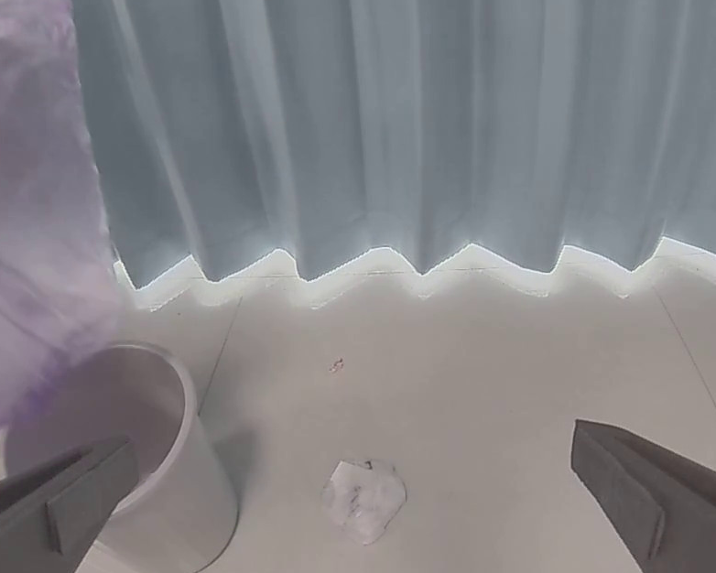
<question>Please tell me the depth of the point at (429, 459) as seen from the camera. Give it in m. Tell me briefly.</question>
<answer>0.642 metres, roughly.</answer>
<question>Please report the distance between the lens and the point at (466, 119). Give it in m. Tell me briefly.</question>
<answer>Roughly 0.732 metres from the viewpoint.</answer>
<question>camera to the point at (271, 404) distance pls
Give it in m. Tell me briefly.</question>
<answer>The depth is 0.742 metres.</answer>
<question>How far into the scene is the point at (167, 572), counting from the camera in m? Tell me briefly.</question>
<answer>0.520 metres from the camera.</answer>
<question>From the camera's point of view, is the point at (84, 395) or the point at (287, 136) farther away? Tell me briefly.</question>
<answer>The point at (287, 136).</answer>
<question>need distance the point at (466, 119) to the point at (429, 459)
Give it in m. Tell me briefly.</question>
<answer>I'd say 0.522 metres.</answer>
